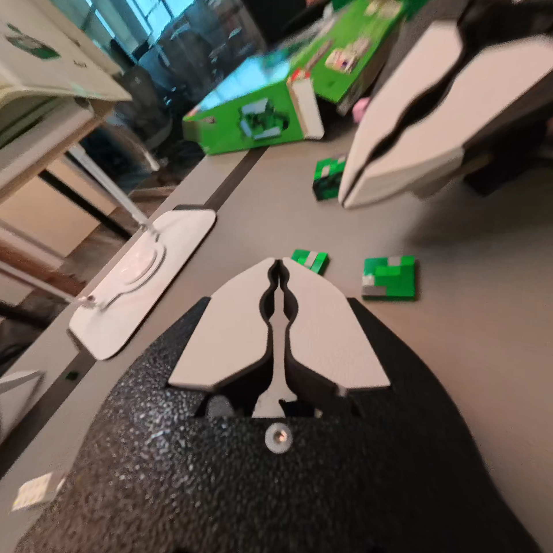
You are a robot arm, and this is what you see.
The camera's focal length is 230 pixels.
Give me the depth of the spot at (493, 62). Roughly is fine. 10 cm
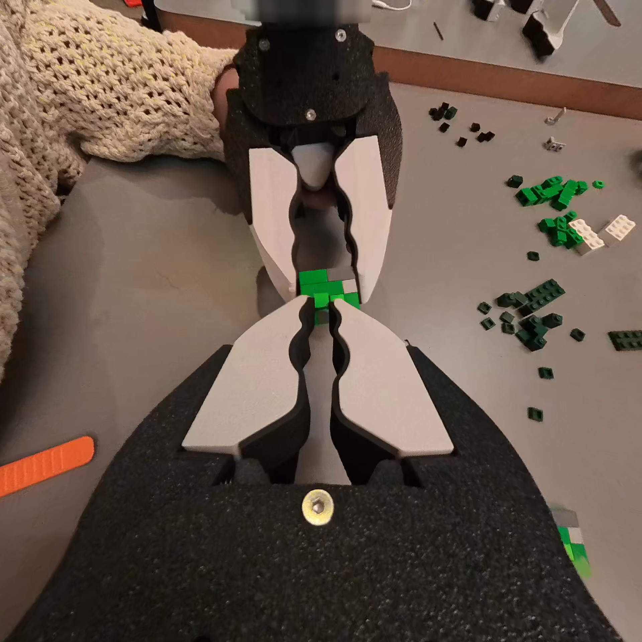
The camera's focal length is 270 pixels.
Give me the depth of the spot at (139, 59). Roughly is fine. 20 cm
